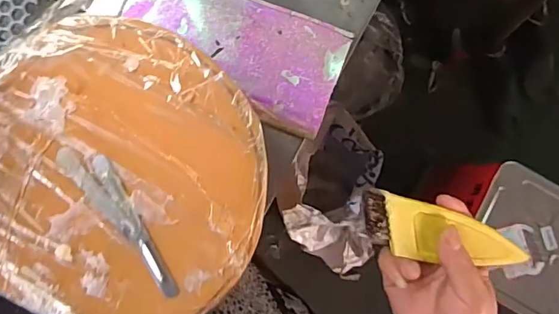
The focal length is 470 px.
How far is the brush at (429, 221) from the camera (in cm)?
36.5
